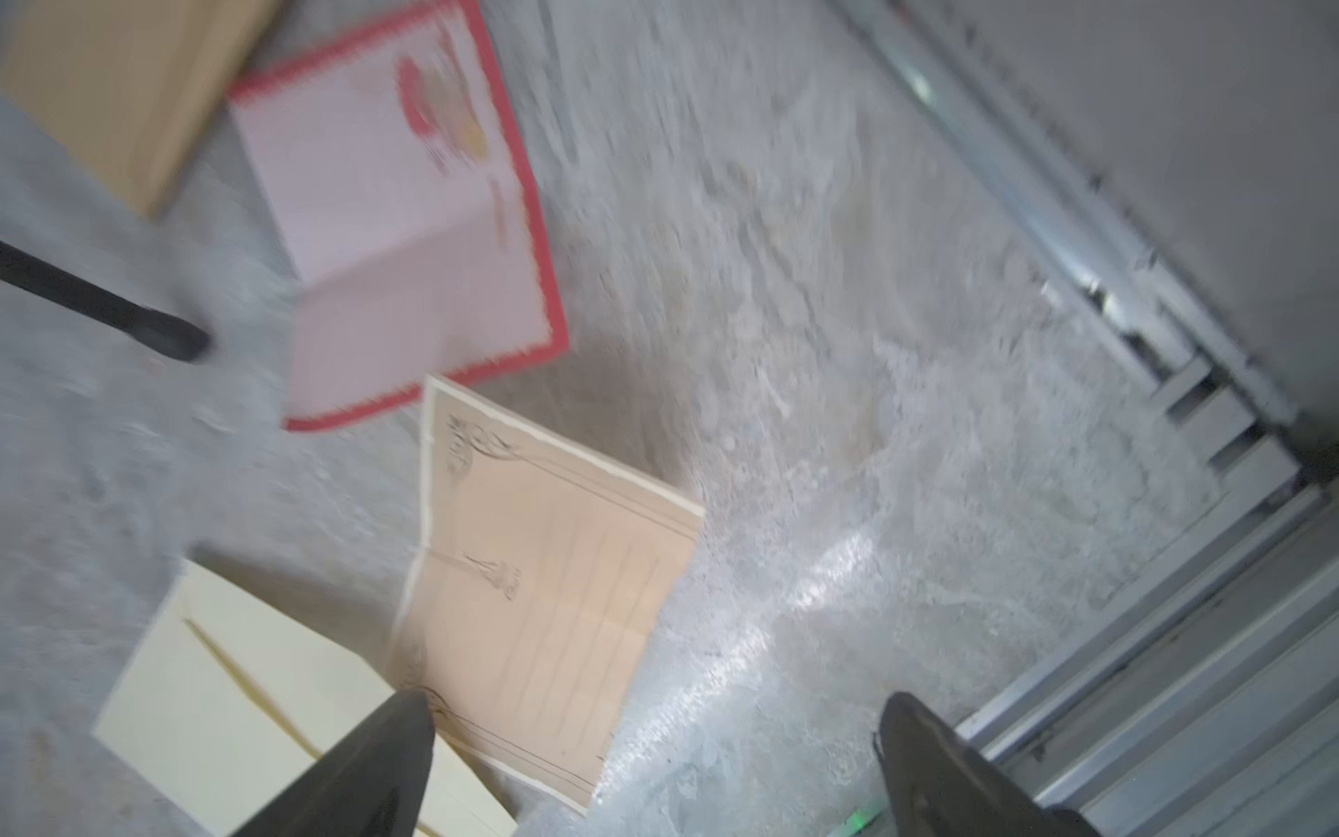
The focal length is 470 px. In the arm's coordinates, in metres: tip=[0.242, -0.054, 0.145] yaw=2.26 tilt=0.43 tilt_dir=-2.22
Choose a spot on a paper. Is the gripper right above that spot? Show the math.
Paper: at (560, 542)
Going straight down, the gripper lands at: (680, 543)
Error right in the picture ≈ -0.060 m
Error up in the picture ≈ -0.001 m
Picture right, in the arm's axes = (cos(yaw), sin(yaw)) = (cos(2.26), sin(2.26)) = (-0.636, 0.772)
Picture up, in the arm's axes = (-sin(yaw), cos(yaw)) = (-0.772, -0.636)
Move = error right * picture right + error up * picture up = -0.060 * (-0.636, 0.772) + (-0.001) * (-0.772, -0.636) = (0.039, -0.046) m
Goal = tip + move = (0.242, -0.054) + (0.039, -0.046) = (0.281, -0.100) m
Length of the move = sqrt(0.039^2 + (-0.046)^2) = 0.060 m
Lined up (within 0.02 m)? 0.060 >= 0.02, so no
